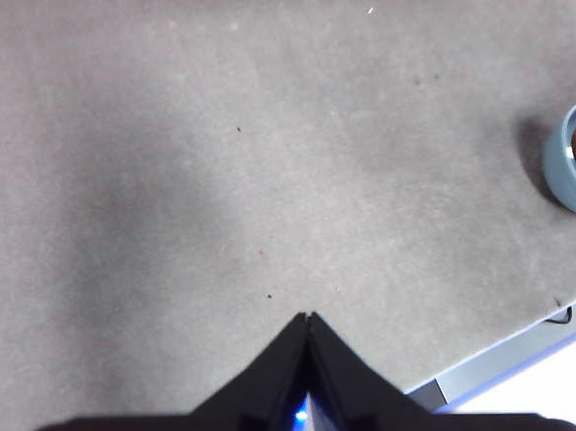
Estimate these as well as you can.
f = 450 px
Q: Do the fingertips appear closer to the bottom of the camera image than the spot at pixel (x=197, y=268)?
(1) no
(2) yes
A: (2)
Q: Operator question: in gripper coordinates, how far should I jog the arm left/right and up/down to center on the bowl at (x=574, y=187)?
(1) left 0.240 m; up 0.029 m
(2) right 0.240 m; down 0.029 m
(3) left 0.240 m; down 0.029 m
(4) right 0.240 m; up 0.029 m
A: (2)
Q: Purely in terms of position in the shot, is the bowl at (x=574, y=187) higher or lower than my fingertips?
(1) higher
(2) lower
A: (1)
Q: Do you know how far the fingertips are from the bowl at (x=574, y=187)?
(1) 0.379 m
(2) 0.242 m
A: (1)
